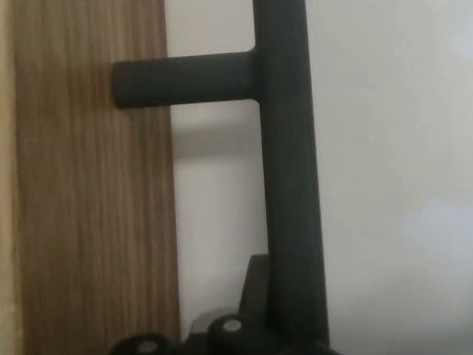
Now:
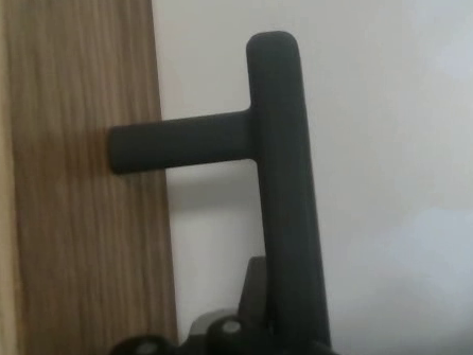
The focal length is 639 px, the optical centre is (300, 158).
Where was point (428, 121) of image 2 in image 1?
out of view
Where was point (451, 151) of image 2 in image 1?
out of view
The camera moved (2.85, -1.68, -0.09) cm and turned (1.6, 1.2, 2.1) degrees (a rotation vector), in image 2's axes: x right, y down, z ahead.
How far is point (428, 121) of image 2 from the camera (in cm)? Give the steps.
In image 1: out of view, so can't triangulate
Estimated depth ≈ 23.8 cm
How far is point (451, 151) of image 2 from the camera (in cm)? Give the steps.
In image 1: out of view, so can't triangulate
Estimated depth ≈ 23.7 cm
